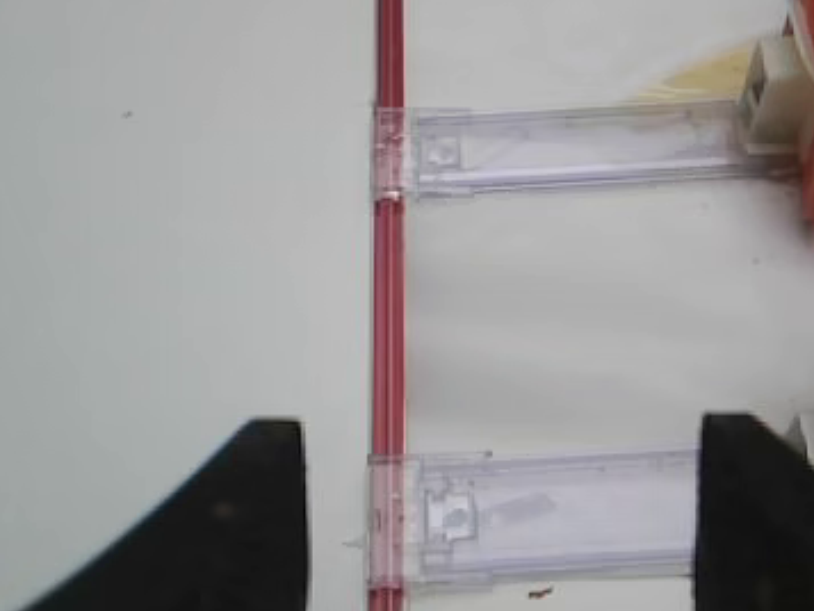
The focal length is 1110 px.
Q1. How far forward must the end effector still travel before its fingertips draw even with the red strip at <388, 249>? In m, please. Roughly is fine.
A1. 0.26 m

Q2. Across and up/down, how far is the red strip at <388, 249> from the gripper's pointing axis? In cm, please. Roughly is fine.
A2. Left 4 cm, down 7 cm

